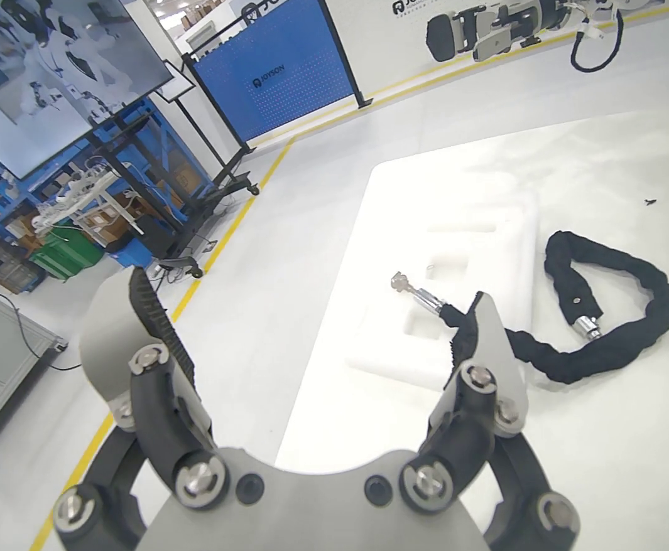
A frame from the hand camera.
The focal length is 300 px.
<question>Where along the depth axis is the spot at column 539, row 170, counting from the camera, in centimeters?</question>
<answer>around 52.0 centimeters</answer>
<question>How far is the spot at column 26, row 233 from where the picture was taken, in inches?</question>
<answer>around 140.2 inches</answer>
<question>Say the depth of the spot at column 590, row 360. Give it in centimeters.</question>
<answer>around 28.6 centimeters</answer>
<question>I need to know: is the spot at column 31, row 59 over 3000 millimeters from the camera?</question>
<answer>no</answer>
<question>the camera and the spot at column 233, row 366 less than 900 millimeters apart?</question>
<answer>no</answer>
